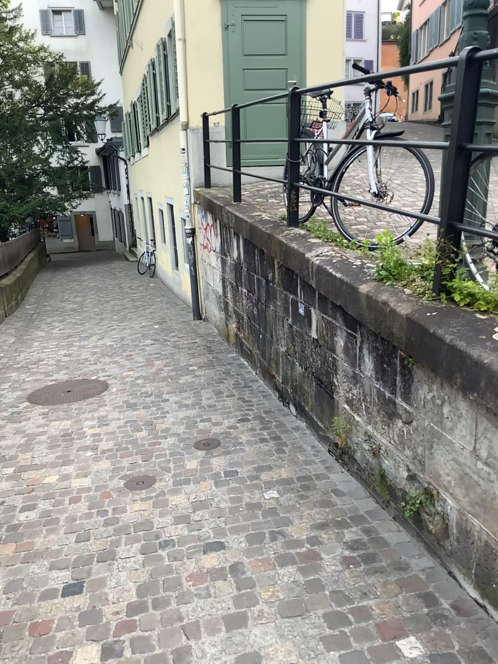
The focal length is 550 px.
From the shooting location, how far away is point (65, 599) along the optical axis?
231cm

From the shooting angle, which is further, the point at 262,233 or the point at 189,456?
the point at 262,233

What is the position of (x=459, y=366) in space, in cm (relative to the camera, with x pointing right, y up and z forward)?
(75, -15, 196)

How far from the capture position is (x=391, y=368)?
2.63 metres

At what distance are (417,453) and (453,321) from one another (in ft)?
2.28

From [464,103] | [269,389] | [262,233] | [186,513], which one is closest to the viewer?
[464,103]

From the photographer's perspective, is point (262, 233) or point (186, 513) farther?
point (262, 233)

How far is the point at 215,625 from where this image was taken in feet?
6.91

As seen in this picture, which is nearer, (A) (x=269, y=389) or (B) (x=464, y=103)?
(B) (x=464, y=103)

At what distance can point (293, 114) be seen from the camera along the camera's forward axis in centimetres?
391

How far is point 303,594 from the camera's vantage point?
2.25 meters

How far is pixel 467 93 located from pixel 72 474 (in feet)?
9.76

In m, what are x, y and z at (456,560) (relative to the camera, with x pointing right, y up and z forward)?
(0.85, -0.95, 2.23)

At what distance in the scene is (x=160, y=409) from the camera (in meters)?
4.48

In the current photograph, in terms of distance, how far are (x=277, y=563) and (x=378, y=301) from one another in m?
1.26

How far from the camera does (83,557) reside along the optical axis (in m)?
2.59

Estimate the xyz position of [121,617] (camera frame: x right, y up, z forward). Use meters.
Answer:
(-0.50, -1.15, 2.18)

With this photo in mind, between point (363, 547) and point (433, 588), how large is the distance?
0.37m

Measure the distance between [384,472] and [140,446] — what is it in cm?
177

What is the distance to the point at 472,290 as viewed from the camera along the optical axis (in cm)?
219

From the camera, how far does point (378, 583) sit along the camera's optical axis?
2.28 m

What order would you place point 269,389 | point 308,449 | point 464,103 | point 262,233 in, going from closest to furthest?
1. point 464,103
2. point 308,449
3. point 262,233
4. point 269,389

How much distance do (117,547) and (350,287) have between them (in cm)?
171
